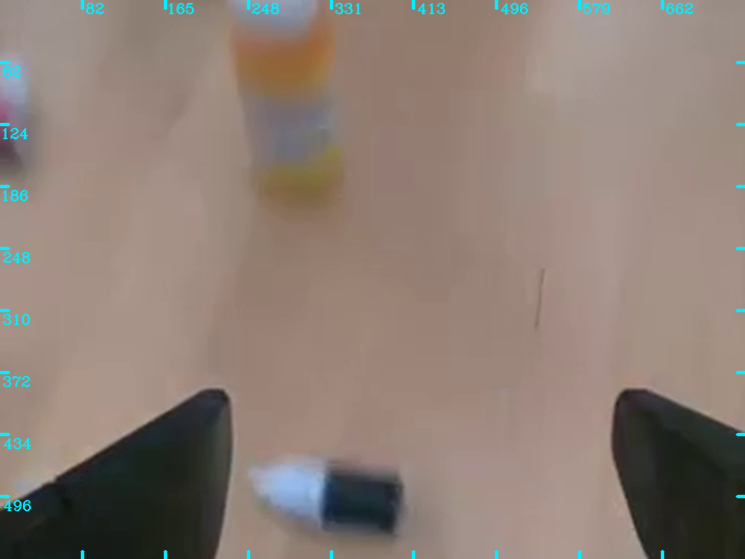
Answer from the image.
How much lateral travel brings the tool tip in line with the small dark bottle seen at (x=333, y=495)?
1.4 cm to the left
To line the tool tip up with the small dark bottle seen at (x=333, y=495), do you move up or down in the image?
down
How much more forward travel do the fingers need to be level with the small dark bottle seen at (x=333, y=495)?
approximately 9.0 cm
